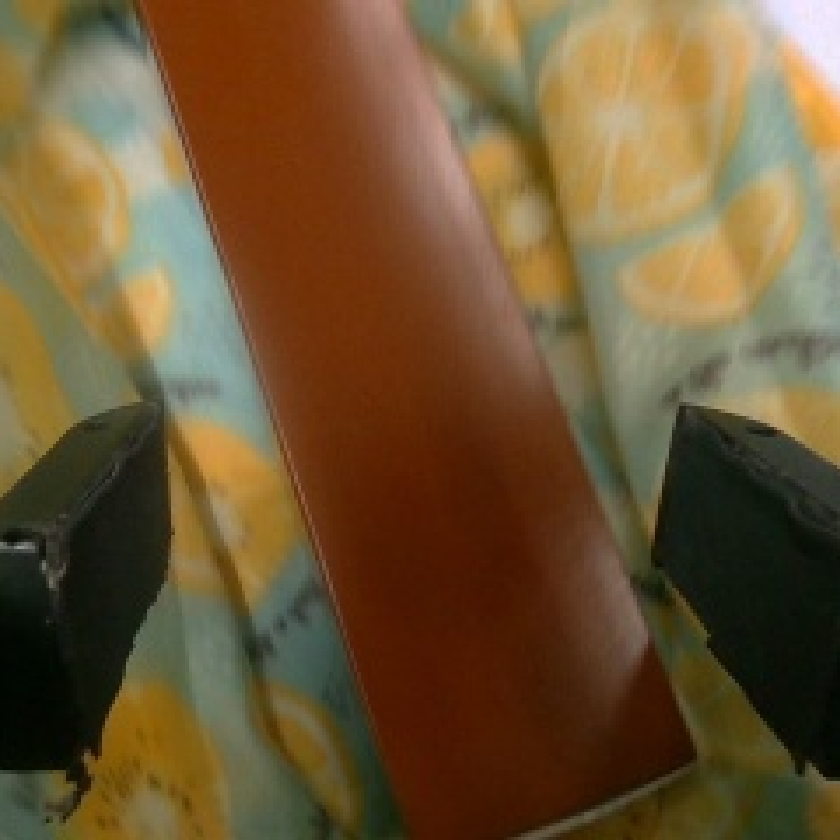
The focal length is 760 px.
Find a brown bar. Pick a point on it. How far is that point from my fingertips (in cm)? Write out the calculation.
Where the fingertips would meet: pixel (398, 463), depth: about 11.2 cm
Brown bar: pixel (421, 435), depth: about 12.8 cm
Forward = object depth - fingertip depth = 12.8 - 11.2 = 1.6 cm
Right of the fingertips: about 0.5 cm
Down from the fingertips: about -0.4 cm
Straight-line distance = sqrt(forward^2 + right^2 + down^2) = sqrt(1.6^2 + 0.5^2 + (-0.4)^2) = 1.7 cm
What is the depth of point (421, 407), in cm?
12.9
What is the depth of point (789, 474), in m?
0.077
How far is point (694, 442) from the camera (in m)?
0.091
